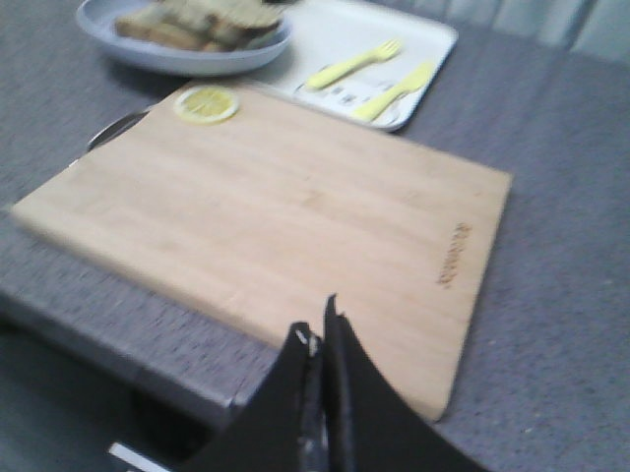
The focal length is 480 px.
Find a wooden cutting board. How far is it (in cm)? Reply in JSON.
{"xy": [250, 216], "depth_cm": 36.7}
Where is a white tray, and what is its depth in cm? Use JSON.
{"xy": [333, 29], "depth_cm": 65.3}
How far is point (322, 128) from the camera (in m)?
0.461
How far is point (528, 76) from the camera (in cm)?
61.2
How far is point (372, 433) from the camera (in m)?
0.069
